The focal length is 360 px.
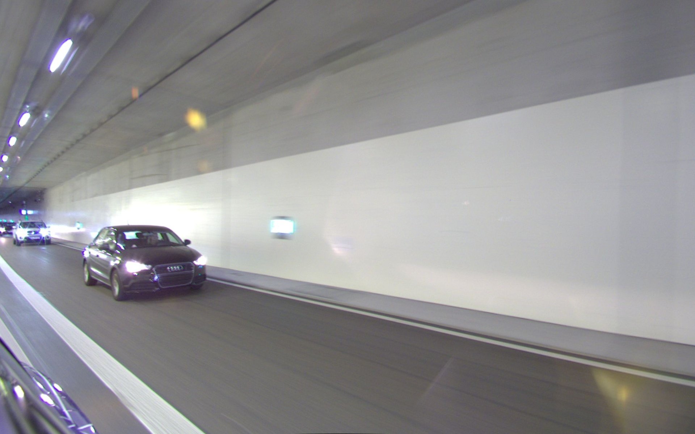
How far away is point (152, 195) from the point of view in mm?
15528

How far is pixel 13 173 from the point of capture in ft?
76.6

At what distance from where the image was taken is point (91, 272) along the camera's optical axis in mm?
8129

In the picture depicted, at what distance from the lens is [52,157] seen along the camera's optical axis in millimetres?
18928

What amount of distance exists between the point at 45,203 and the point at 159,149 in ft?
116

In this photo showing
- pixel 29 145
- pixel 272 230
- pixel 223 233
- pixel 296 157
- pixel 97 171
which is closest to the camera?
pixel 296 157

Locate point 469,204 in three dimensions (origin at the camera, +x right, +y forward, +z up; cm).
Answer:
(204, 581, 17)

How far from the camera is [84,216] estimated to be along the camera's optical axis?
2481cm

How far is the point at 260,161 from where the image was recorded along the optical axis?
9895mm

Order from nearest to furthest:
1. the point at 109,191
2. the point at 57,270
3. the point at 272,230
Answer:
1. the point at 272,230
2. the point at 57,270
3. the point at 109,191

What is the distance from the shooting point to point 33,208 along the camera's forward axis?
48.5m

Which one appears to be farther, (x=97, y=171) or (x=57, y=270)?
(x=97, y=171)

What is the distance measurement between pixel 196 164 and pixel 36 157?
501 inches

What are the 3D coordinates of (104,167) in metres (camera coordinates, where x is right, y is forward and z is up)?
(-14.03, 21.34, 2.75)

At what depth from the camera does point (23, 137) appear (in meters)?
14.7

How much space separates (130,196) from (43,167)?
9.43m

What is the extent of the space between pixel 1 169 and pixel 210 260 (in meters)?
20.7

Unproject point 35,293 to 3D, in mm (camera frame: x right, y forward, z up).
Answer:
(-6829, 8033, -1671)

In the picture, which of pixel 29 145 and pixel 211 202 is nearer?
pixel 211 202

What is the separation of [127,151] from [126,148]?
823mm

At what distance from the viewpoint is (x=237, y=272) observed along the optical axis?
10.6 meters

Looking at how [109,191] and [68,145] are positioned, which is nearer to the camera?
[68,145]

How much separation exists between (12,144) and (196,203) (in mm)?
10276
